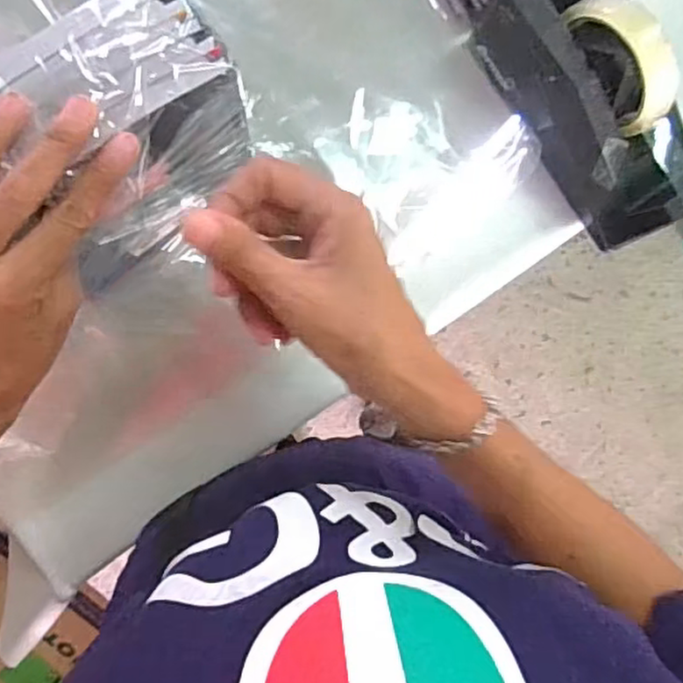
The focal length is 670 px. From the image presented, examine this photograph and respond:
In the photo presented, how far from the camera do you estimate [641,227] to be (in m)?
0.465

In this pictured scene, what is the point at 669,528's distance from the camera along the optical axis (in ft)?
4.206

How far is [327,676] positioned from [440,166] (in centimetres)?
37.5

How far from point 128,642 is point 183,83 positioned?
24.2cm

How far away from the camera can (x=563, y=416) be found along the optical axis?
1.310m

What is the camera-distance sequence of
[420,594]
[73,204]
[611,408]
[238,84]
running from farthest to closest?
[611,408], [238,84], [73,204], [420,594]

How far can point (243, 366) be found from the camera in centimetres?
51.3

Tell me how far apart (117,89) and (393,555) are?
9.83 inches

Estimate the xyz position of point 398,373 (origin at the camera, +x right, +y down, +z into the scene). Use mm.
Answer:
(25, 14, 290)

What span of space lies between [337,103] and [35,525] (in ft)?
1.261

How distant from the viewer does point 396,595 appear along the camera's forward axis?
0.272m

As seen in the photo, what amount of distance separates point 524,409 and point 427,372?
1.070 m

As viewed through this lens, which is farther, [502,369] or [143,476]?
[502,369]

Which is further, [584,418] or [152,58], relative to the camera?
[584,418]

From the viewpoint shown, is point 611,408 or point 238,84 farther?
point 611,408

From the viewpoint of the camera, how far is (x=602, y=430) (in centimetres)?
129.4

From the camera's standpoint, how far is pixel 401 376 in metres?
0.291

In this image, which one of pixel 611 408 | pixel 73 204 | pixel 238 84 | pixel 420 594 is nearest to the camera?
pixel 420 594

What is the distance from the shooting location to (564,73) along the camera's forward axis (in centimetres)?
43.7

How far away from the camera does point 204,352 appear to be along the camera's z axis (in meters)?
0.512

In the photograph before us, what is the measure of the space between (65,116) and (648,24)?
343 millimetres

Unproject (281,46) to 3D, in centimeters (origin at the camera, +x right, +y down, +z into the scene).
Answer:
(-4.6, -22.4, 50.6)

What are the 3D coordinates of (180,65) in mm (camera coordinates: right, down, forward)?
(-75, -129, 311)
